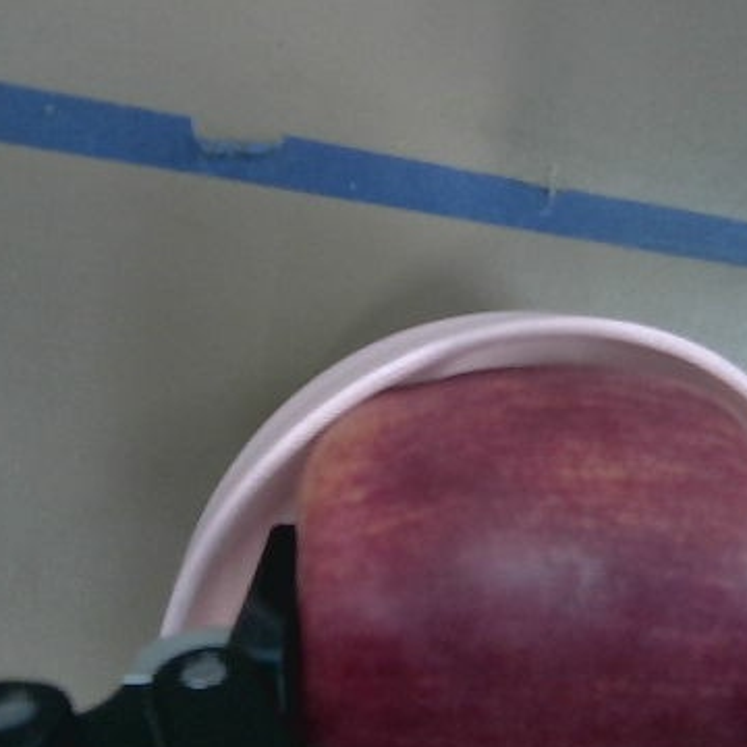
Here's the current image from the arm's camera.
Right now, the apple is 1.5 inches from the gripper tips.
